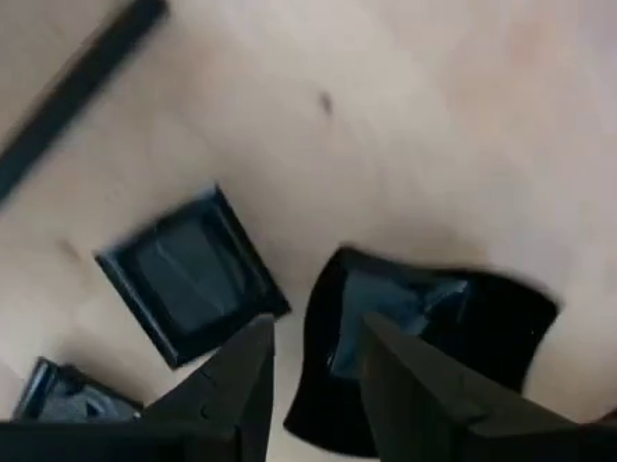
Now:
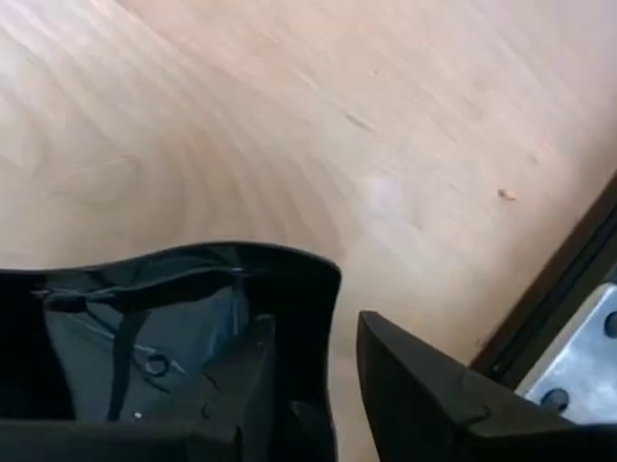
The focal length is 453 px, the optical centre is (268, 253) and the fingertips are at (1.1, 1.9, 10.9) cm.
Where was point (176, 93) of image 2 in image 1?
[469, 168]
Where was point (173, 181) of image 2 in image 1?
[449, 220]
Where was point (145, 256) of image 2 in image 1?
[439, 269]
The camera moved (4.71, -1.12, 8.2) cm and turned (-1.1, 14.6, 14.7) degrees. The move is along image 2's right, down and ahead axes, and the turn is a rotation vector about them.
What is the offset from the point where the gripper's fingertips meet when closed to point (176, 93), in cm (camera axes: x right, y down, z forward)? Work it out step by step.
Same point in image 1: (469, 168)
Lens distortion: small
Corrected for the turn = (469, 168) rotated by (1.1, -14.6, -14.7) degrees = (317, 134)
Shift in x = 317 - 176 = 141 px
Pixels from centre = 317 - 268 = 49 px
Depth = (focal length × move right - pixels from centre × move ahead) / shift = (453 × 4.71 - 49 × 8.2) / 141 = (2133.63 - 401.8) / 141 = 1731.83 / 141 = 12.3 cm
Right of the camera = (x - centre x) × depth / focal length = (176 - 268) × 12.3 / 453 = -2.5 cm
Down from the camera = (y - centre y) × depth / focal length = (93 - 253) × 12.3 / 453 = -4.3 cm
Offset = (right, down, depth) - fingertips = (-2.5, -4.3, 12.3) - (1.1, 1.9, 10.9) = (-3.6, -6.2, 1.4) cm
Between the fingers? no
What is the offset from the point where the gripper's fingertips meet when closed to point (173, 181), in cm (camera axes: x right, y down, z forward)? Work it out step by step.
Same point in image 1: (449, 220)
Lens distortion: small
Corrected for the turn = (449, 220) rotated by (1.1, -14.6, -14.7) degrees = (312, 186)
Shift in x = 312 - 173 = 139 px
Pixels from centre = 312 - 268 = 44 px
Depth = (focal length × move right - pixels from centre × move ahead) / shift = (453 × 4.71 - 44 × 8.2) / 139 = (2133.63 - 360.8) / 139 = 1772.83 / 139 = 12.8 cm
Right of the camera = (x - centre x) × depth / focal length = (173 - 268) × 12.8 / 453 = -2.7 cm
Down from the camera = (y - centre y) × depth / focal length = (181 - 253) × 12.8 / 453 = -2.0 cm
Offset = (right, down, depth) - fingertips = (-2.7, -2.0, 12.8) - (1.1, 1.9, 10.9) = (-3.8, -3.9, 1.9) cm
Between the fingers? no
